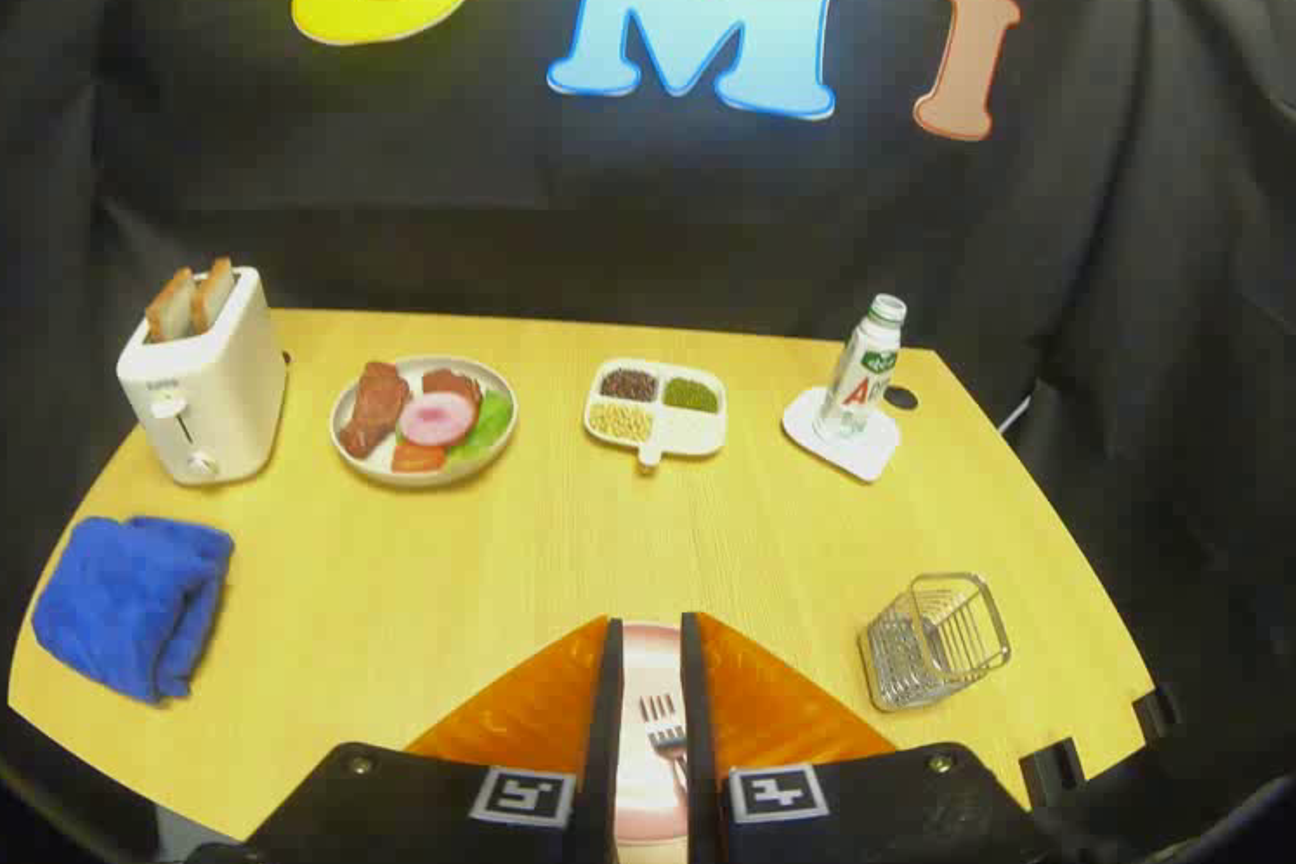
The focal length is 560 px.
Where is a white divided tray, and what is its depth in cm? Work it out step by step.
Position in the image: (687, 431)
Endpoints: (585, 403), (726, 428)
Apparent size = √((726 − 585)² + (428 − 403)²) = 143 px
Physical size ≈ 16.5 cm
Distance = focal length × physical size ÷ apparent size = 560 × 16.5 ÷ 143 = 64.6 cm
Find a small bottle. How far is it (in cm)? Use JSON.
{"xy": [873, 347], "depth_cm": 56.9}
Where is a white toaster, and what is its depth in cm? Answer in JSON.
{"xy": [202, 382], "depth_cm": 34.7}
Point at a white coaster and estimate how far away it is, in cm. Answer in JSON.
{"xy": [857, 451], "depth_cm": 64.1}
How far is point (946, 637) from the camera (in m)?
0.40
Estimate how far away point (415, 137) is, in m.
0.59
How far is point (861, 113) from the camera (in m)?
0.63
